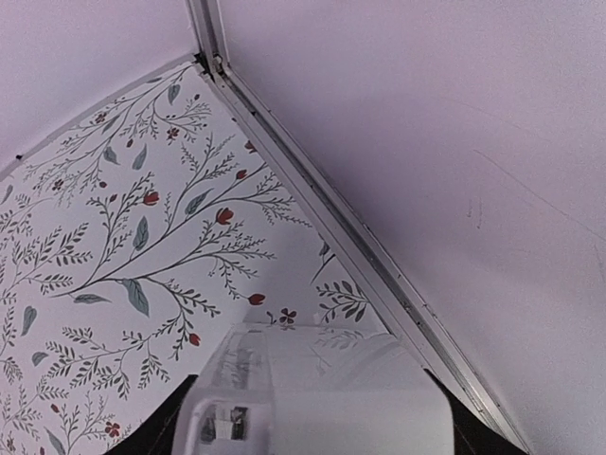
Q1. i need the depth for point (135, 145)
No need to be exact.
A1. Estimated at 0.29 m.

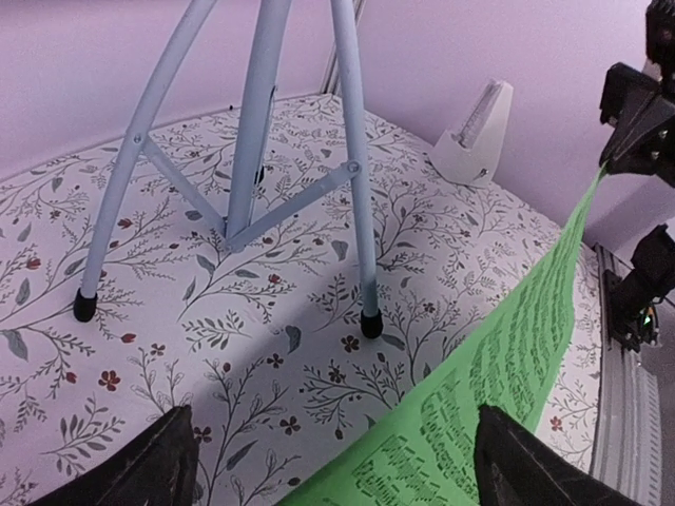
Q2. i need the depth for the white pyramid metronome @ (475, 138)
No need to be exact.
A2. Estimated at 0.57 m.

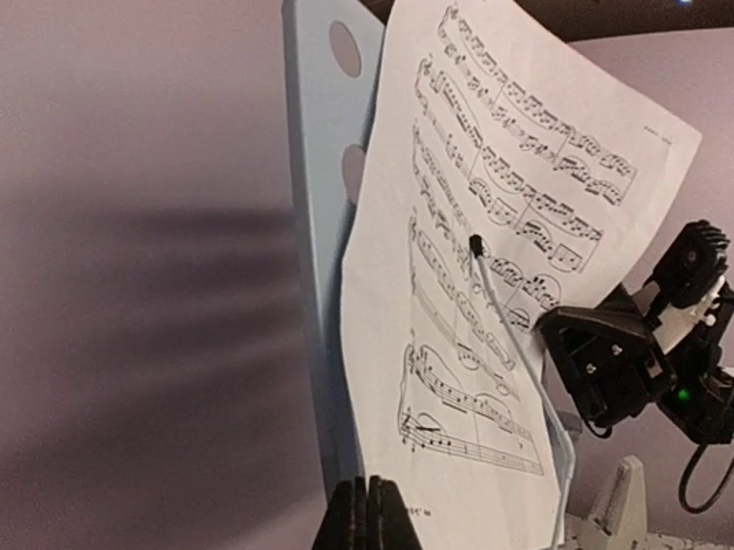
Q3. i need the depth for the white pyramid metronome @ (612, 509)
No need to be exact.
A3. Estimated at 0.67 m.

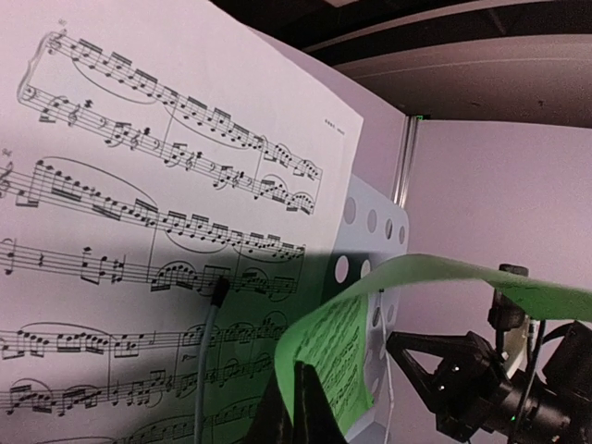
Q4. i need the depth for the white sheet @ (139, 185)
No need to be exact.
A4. Estimated at 0.10 m.

